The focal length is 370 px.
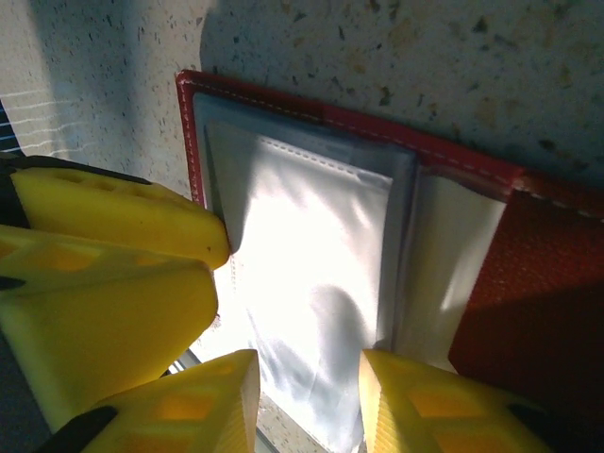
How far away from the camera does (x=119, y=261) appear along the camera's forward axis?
0.246 feet

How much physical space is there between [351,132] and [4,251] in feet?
0.239

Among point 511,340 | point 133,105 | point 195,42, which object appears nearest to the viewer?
point 511,340

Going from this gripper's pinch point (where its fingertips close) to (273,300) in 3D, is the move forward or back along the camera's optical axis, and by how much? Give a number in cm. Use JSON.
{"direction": "forward", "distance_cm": 2.4}

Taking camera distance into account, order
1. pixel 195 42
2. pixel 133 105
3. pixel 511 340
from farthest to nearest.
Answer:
pixel 133 105
pixel 195 42
pixel 511 340

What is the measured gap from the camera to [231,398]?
66 millimetres

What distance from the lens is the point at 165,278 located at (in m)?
0.075

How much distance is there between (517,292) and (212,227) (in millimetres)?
85

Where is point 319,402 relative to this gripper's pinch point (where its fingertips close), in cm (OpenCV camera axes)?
(0.4, 2.1, 2.6)

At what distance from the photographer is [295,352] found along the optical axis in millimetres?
118

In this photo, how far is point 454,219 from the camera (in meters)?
0.066

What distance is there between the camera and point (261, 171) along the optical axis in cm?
9.6

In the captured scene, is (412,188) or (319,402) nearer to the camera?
(412,188)

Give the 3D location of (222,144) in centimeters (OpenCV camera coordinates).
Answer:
(-2.3, -2.4, 10.6)

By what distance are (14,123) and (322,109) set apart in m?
0.484

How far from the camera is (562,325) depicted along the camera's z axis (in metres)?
0.059

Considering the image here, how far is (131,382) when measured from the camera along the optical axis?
0.236 feet

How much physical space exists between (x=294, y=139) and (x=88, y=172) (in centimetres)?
8.0

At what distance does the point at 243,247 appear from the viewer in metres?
0.118

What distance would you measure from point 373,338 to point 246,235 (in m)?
0.048

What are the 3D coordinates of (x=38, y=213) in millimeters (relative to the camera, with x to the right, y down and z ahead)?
(-78, -5, 108)

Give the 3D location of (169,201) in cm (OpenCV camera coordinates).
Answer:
(-4.2, -0.9, 11.6)

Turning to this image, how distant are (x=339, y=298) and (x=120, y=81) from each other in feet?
0.454

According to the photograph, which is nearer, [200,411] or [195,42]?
[200,411]

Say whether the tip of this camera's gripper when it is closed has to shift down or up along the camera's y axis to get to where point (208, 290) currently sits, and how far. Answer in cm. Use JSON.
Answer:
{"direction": "up", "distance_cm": 2.1}

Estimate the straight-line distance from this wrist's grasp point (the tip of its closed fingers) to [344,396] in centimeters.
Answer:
2.3

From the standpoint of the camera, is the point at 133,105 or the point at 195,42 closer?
the point at 195,42
